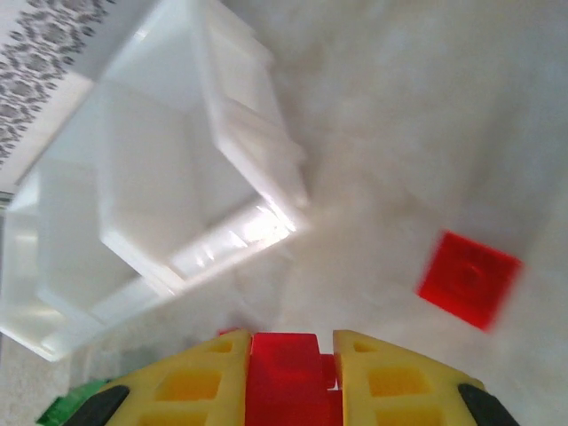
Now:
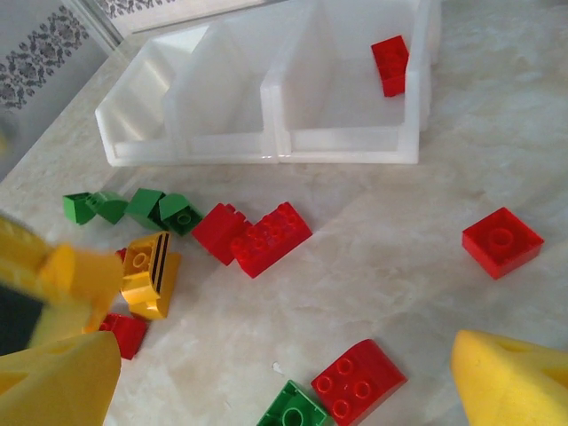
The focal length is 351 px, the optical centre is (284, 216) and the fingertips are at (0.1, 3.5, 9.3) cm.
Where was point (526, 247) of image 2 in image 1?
[504, 281]
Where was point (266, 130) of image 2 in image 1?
[142, 272]
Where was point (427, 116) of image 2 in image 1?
[295, 142]
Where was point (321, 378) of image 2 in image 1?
out of view
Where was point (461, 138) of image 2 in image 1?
[351, 134]
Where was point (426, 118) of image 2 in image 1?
[295, 146]
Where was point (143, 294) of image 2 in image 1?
out of view
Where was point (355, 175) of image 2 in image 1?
[270, 249]
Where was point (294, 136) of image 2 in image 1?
[172, 264]
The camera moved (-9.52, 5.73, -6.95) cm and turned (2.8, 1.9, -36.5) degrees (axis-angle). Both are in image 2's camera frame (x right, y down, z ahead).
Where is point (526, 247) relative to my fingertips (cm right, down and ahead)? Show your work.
In image 1: (504, 281)
Lens distortion: small
With the camera's turn undone = (504, 281) rotated by (-2.8, -1.9, 36.5) degrees = (406, 412)
Parallax in y = 412 − 247 = 165 px
Pixels from centre = 412 − 216 = 196 px
Depth = (focal length × move down − pixels from centre × move ahead) ÷ parallax = (351 × 5.73 − 196 × (-6.95)) ÷ 165 = (2011.23 − (-1362.2)) ÷ 165 = 3373.43 ÷ 165 = 20.4 cm
Right of the camera ≈ 14.3 cm
Down from the camera ≈ 1.8 cm
Offset = (right, down, depth) − fingertips = (14.3, 1.8, 20.4) − (0.1, 3.5, 9.3) = (14.2, -1.7, 11.1) cm
Between the fingers? no
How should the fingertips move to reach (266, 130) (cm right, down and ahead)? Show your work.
In image 1: (142, 272)
Lens distortion: small
With the camera's turn undone = (142, 272) rotated by (-2.8, -1.9, 36.5) degrees = (118, 188)
Parallax in x = 118 − 266 = -148 px
Pixels from centre = 118 − 284 = -166 px
Depth = (focal length × move right − pixels from centre × move ahead) ÷ parallax = (351 × (-9.52) − (-166) × (-6.95)) ÷ (-148) = (-3341.52 − 1153.7) ÷ (-148) = -4495.22 ÷ (-148) = 30.4 cm
Right of the camera = (x − centre x) × depth ÷ focal length = (266 − 284) × 30.4 ÷ 351 = -1.6 cm
Down from the camera = (y − centre y) × depth ÷ focal length = (130 − 216) × 30.4 ÷ 351 = -7.4 cm
Offset = (right, down, depth) − fingertips = (-1.6, -7.4, 30.4) − (0.1, 3.5, 9.3) = (-1.7, -10.9, 21.1) cm
Between the fingers? no
